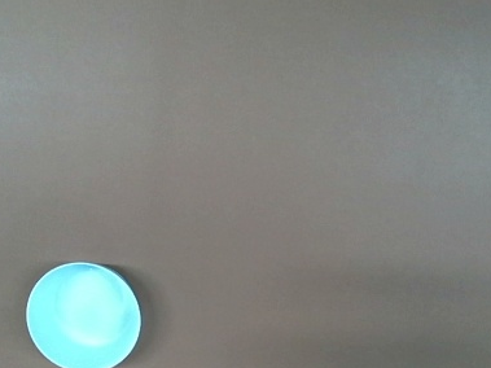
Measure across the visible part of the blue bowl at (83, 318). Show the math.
Physical size ~ 12.1 cm
Edge pixels: (26, 317), (141, 317)
Size in pixels = 141 - 26 = 115 px
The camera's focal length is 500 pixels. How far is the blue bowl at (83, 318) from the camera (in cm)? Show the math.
Distance = focal length * physical size / size in pixels = 500 * 12.1 / 115 = 52.6 cm
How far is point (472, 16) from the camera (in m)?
0.475
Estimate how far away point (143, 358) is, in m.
0.567
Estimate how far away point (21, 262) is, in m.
0.550
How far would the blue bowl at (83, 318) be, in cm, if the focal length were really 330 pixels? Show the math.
Distance = focal length * physical size / size in pixels = 330 * 12.1 / 115 = 34.7 cm
